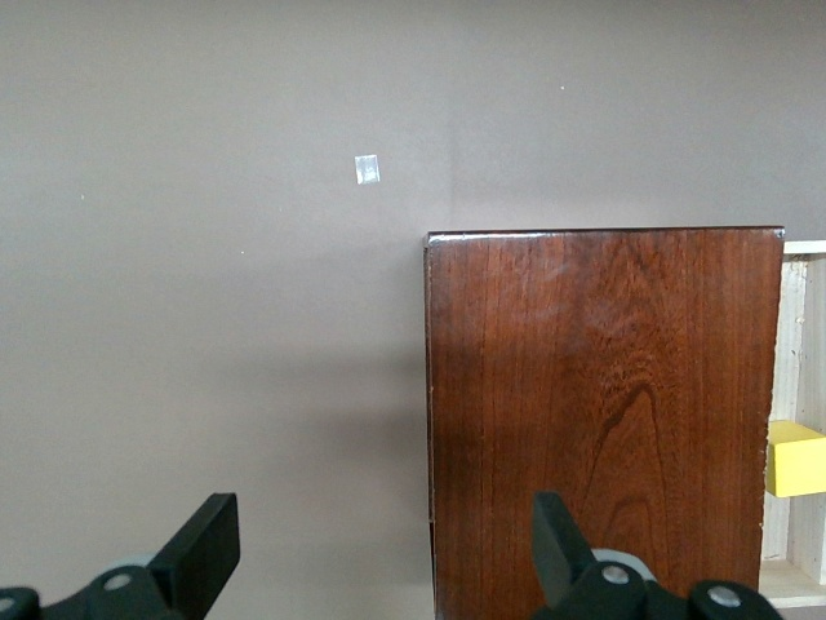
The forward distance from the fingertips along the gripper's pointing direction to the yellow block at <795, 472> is 25.1 centimeters.
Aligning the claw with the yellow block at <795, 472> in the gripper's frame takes 33.2 centimeters right and 9.3 centimeters down.
